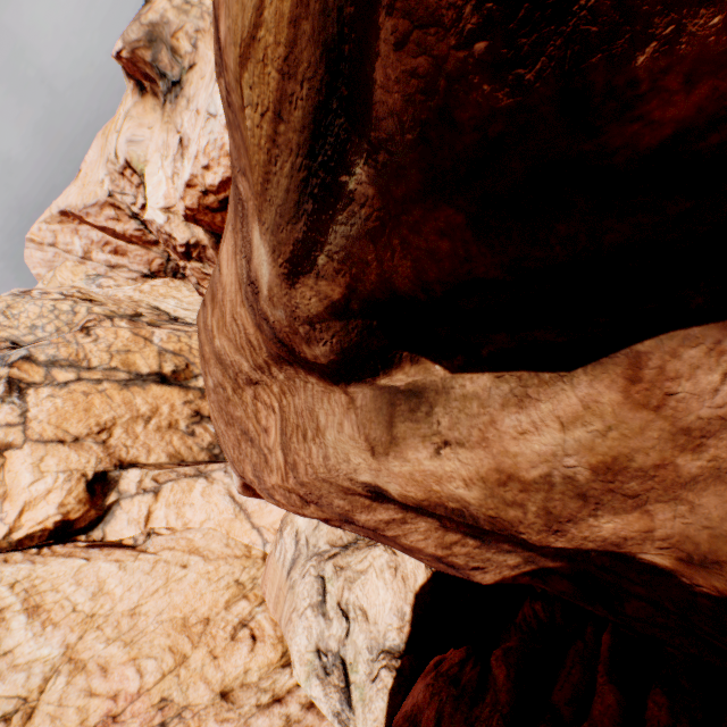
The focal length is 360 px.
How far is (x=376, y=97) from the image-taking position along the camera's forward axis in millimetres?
1742

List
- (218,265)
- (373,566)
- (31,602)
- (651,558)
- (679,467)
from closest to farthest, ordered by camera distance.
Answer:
(679,467) < (651,558) < (218,265) < (373,566) < (31,602)

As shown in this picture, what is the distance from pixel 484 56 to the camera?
4.33 feet

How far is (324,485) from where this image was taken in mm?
5512

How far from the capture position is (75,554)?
18.4 metres

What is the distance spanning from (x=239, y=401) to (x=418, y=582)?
44.4ft

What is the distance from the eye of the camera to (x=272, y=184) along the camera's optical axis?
10.7 feet

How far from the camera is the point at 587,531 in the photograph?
3111 millimetres

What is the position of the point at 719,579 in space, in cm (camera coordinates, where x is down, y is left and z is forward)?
(171, -281, 287)

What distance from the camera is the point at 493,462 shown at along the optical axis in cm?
339

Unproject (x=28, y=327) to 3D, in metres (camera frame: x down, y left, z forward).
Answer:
(-2.45, 22.94, 24.92)

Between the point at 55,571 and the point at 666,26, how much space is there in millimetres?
25107

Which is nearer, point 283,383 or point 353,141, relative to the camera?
point 353,141

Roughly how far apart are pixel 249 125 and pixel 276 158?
411 millimetres

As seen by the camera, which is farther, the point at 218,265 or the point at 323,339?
the point at 218,265

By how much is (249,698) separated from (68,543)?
1256 centimetres

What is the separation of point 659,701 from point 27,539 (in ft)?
85.9

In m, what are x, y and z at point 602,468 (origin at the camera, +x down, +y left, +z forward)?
(0.84, -1.91, 2.90)

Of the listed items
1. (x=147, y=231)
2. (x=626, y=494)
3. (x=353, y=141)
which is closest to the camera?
(x=353, y=141)

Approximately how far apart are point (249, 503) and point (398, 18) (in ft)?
74.7

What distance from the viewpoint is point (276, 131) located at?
2818mm

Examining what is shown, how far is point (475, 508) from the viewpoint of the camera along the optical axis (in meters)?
3.67

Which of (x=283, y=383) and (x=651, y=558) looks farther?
(x=283, y=383)
